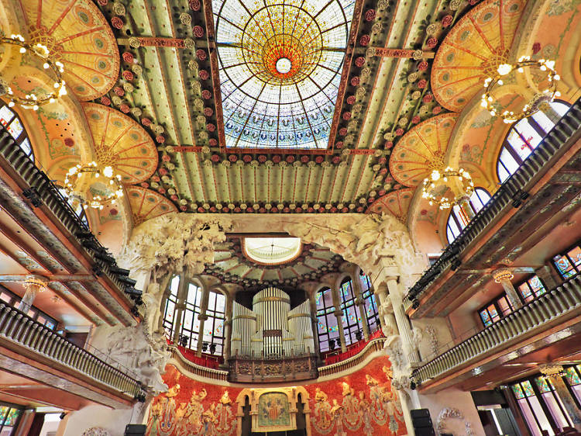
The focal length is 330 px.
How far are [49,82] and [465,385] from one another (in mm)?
19022

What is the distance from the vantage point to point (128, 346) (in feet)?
45.4

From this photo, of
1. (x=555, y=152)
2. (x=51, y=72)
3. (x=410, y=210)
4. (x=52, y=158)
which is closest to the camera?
(x=555, y=152)

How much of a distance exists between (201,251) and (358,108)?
1045 centimetres

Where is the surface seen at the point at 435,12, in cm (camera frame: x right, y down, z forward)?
(461, -650, 1047)

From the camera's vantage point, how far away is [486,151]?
1429 centimetres

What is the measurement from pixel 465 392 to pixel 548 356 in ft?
15.6

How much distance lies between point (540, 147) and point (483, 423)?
1299 centimetres

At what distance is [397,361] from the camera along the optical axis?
49.1 ft

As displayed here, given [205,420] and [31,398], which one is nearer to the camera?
[31,398]

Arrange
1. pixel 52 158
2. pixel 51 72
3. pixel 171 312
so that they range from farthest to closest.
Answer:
pixel 171 312, pixel 52 158, pixel 51 72

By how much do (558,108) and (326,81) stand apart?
799cm

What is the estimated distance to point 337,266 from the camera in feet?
80.4

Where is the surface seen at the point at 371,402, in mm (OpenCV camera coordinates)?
(4498, 10222, 18344)

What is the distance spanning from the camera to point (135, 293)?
44.1 ft

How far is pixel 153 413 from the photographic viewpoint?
16.2 metres

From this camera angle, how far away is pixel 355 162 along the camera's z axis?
52.2ft

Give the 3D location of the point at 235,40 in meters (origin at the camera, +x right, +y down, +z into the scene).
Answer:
(-1.95, -6.33, 11.80)

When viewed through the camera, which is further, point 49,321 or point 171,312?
point 171,312

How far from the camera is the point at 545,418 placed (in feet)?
41.6

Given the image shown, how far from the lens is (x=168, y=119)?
1332cm

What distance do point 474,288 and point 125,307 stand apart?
552 inches

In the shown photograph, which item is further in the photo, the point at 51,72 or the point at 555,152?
the point at 51,72
